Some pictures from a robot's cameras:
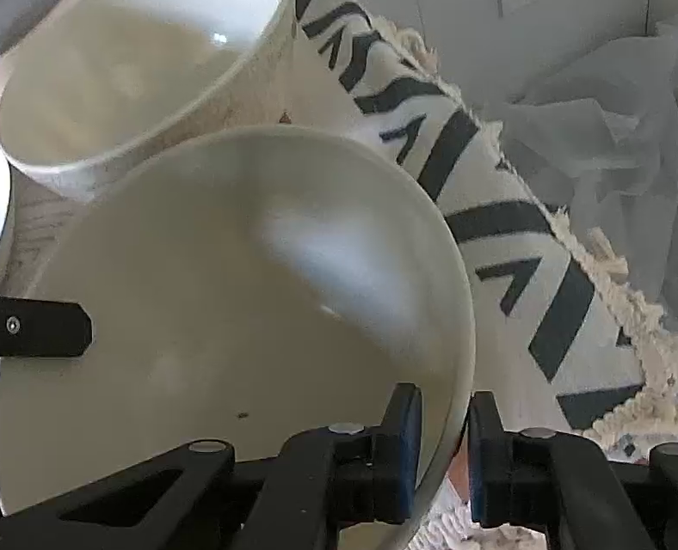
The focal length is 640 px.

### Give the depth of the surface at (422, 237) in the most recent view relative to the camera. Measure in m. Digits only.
0.167

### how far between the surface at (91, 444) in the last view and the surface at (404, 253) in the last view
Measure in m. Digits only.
0.115

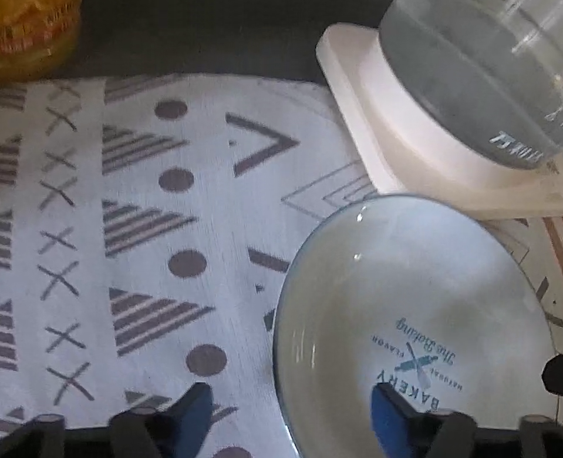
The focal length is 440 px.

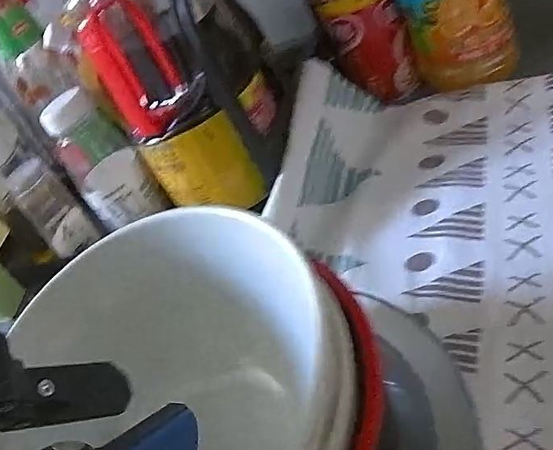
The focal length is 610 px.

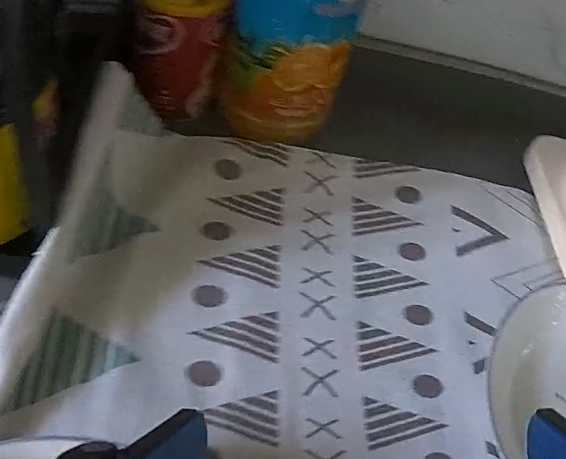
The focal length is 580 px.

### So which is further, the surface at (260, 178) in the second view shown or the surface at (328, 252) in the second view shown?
surface at (260, 178) in the second view shown

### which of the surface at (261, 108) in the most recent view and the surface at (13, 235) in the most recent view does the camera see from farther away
surface at (261, 108) in the most recent view

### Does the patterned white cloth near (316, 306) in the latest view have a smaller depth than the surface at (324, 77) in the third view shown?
yes

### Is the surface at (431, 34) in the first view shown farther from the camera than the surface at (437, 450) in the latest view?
yes

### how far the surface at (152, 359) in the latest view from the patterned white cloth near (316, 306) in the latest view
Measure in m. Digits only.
0.099

